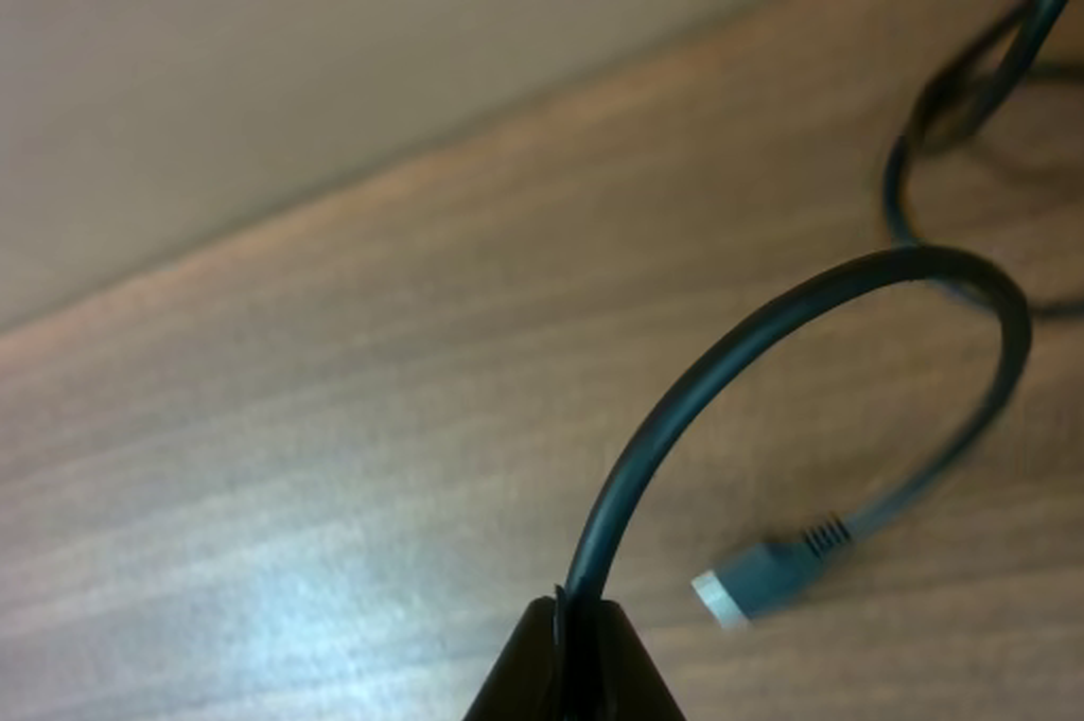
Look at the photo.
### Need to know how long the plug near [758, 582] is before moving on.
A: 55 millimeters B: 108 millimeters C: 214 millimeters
A: 55 millimeters

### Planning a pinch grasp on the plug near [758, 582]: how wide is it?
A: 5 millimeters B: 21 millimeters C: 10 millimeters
B: 21 millimeters

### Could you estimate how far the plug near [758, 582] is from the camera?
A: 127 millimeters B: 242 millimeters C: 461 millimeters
B: 242 millimeters

